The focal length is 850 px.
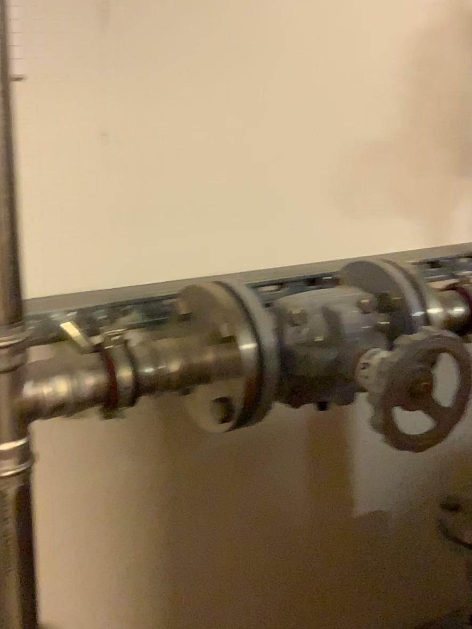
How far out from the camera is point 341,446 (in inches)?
51.8

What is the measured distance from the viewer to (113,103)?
99cm

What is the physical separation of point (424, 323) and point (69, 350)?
0.39 metres

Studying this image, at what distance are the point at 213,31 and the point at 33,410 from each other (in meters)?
0.52

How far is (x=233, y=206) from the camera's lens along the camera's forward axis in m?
1.11

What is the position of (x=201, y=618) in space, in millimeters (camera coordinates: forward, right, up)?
(1258, -51, -445)

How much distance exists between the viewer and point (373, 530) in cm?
141

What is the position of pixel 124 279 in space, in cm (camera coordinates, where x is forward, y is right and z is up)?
(105, -14, 4)

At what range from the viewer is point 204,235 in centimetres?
110

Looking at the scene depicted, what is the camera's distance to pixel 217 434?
1.16m

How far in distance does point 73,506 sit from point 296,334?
40 cm

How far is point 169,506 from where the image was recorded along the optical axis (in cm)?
118

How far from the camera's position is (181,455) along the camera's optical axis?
45.9 inches

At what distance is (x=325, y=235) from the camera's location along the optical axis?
120 centimetres

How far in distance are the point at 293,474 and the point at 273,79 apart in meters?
0.57

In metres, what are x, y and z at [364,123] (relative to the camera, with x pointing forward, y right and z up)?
(1.19, 0.18, 0.27)
